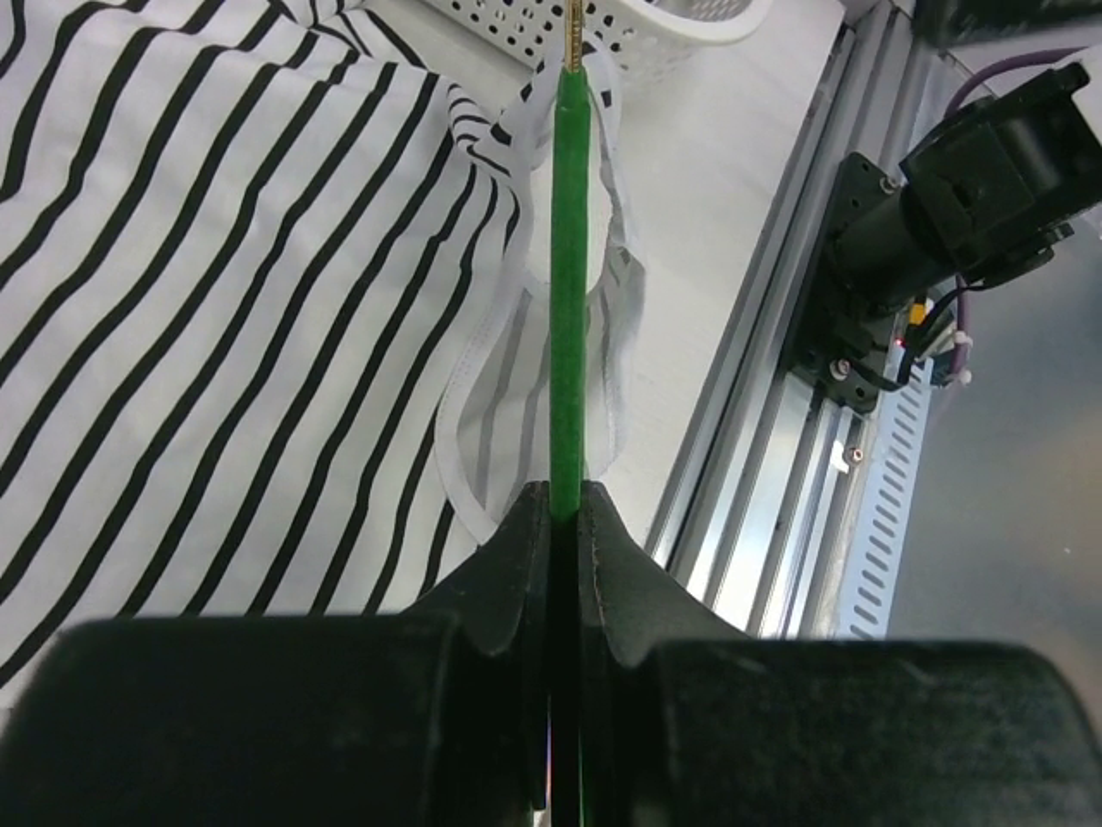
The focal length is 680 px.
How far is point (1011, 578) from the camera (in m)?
0.431
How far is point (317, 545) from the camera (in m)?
0.253
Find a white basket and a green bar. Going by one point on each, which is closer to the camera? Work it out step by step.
White basket: at (651, 35), depth ≈ 32.6 cm
Green bar: at (572, 112), depth ≈ 11.5 cm
Depths: 11.5 < 32.6
Answer: green bar
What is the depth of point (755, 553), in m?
0.355
